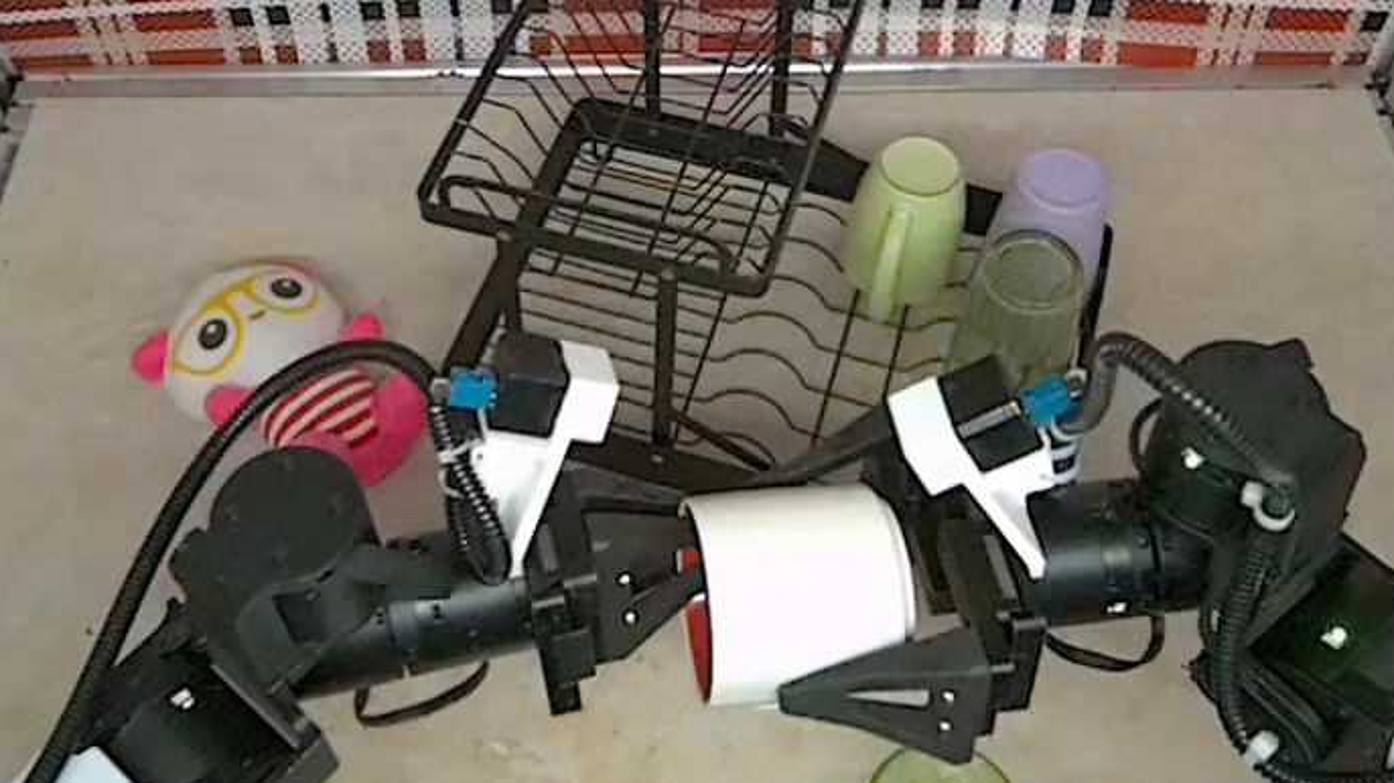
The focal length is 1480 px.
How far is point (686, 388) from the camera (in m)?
1.02
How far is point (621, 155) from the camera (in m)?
1.18
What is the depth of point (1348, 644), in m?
0.56
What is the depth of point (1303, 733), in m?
0.55
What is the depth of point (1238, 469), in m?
0.53
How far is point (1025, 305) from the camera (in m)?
0.91
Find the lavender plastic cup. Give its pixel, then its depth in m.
(1062, 187), 0.962 m
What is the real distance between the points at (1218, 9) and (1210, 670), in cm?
81.3
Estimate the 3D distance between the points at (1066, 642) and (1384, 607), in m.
0.14
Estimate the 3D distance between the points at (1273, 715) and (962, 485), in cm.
14.4
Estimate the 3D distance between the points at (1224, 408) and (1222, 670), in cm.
9.8
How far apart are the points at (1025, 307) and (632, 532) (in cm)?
40.4
